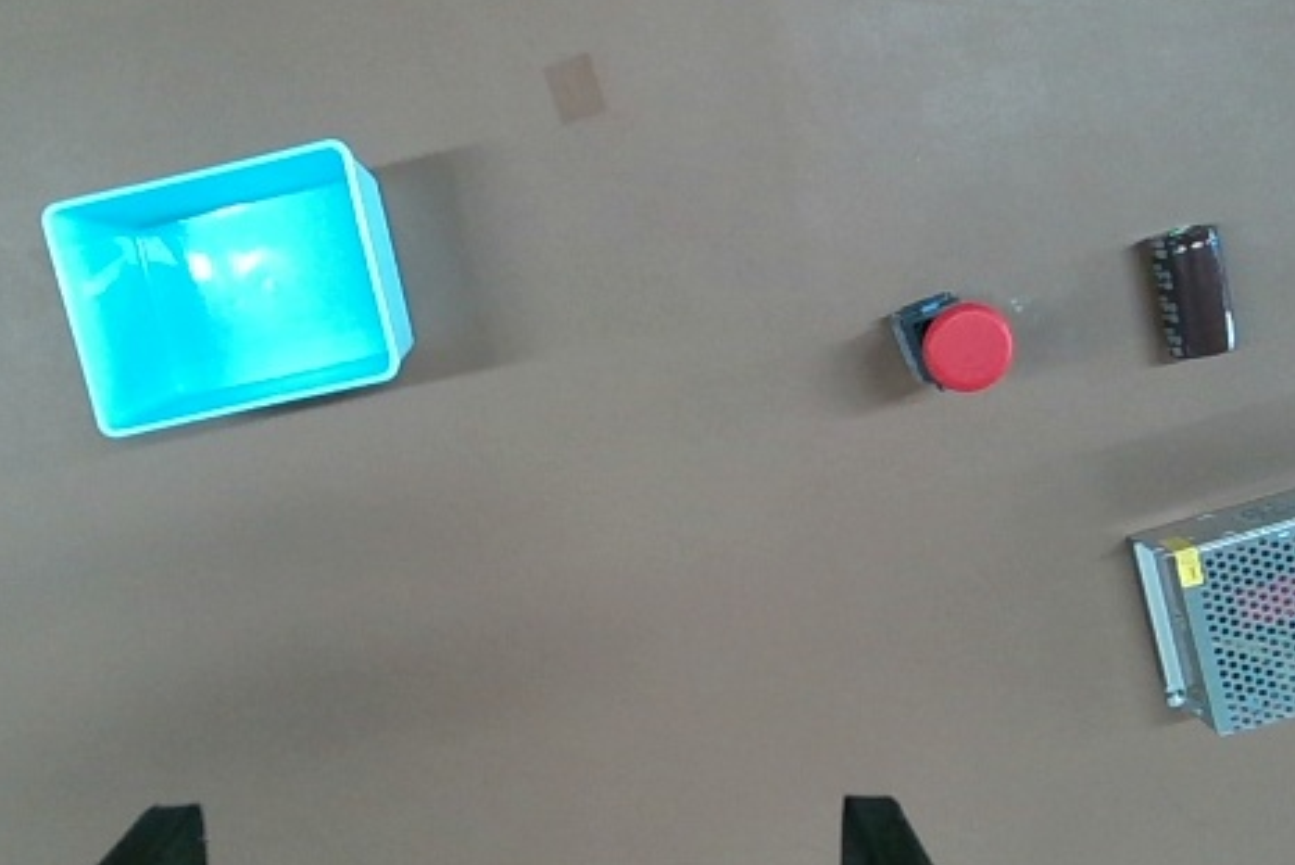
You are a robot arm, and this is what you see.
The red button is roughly 0.038 m across.
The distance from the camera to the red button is 0.465 m.
